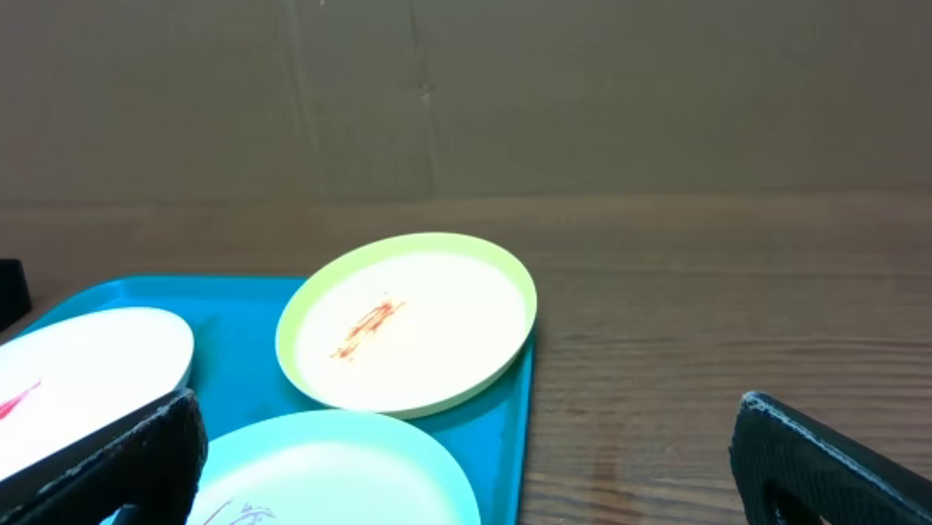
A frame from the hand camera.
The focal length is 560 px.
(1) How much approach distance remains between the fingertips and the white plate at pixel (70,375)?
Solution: I'd say 24.5 centimetres.
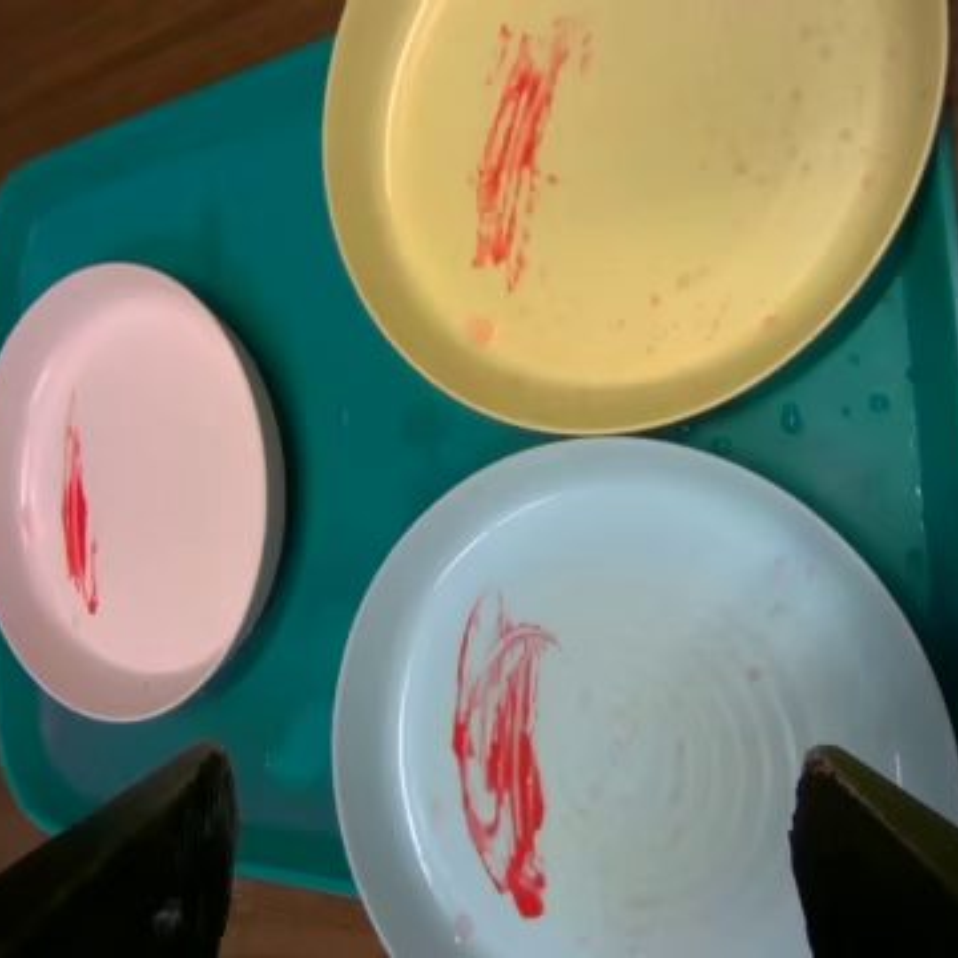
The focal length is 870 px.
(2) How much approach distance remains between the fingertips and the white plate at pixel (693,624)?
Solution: I'd say 13.6 centimetres.
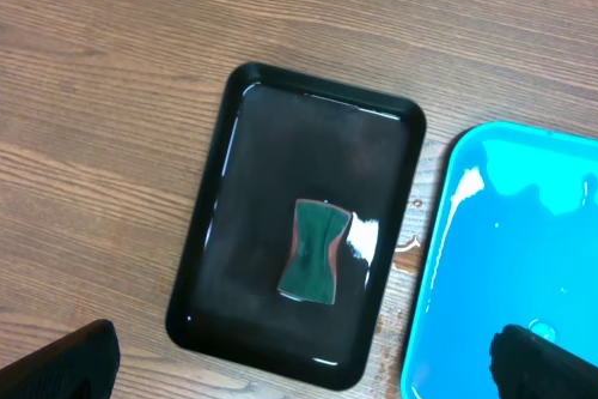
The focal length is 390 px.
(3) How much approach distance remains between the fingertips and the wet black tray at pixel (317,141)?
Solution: I'd say 30.6 centimetres.
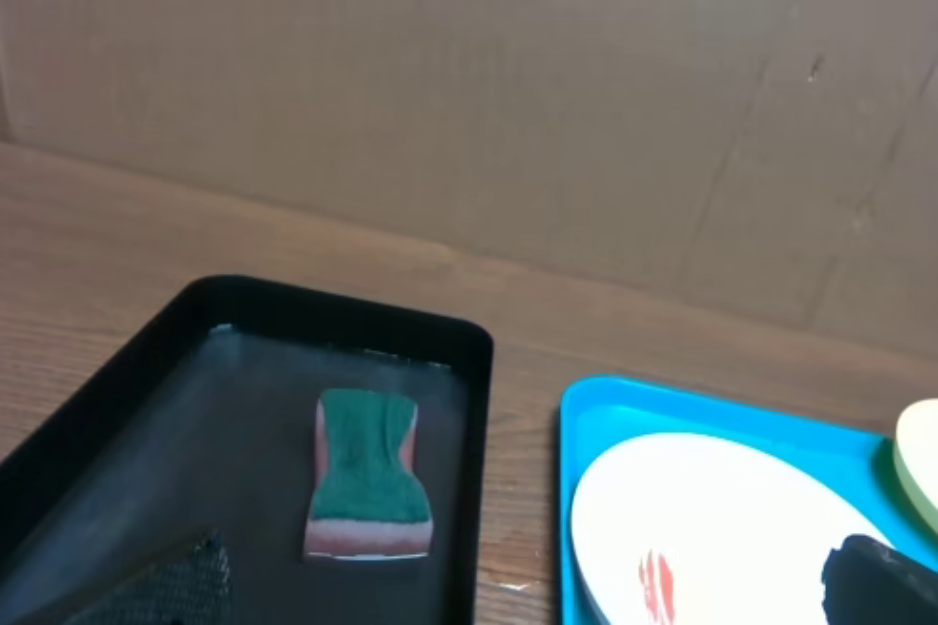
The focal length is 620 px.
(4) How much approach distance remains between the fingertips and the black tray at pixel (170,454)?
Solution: I'd say 17.5 centimetres.
